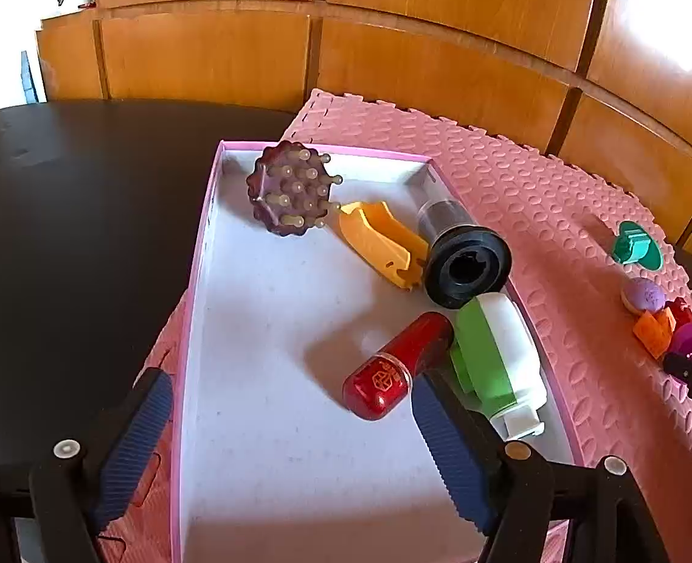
Prompt: In this picture, how far from the camera is the spiky maroon ball near column 290, row 196, in cm? Tell me briefly.
Response: About 23 cm.

Prompt: What is the distance between the camera and the pink-rimmed white tray near column 196, row 272, in cm? Tell me briefly.
Response: Somewhere near 18 cm.

Prompt: Estimate the camera's range to the surface at column 192, row 341. (in cm) Tell me briefly.
Response: I'd estimate 16 cm.

Prompt: Is the red cylinder near column 394, row 372 further back in the scene than the surface at column 309, row 162? Reply YES or NO.
Response: NO

Prompt: Compute the norm of the vector from the red cylinder near column 394, row 372 to the spiky maroon ball near column 290, row 196. (in cm) Tell me briefly.
Response: Estimated: 13 cm.

Prompt: Where along the depth axis is the black cylinder near column 461, row 260, counting from the camera, in cm? Tell me briefly.
Response: It's 22 cm away.

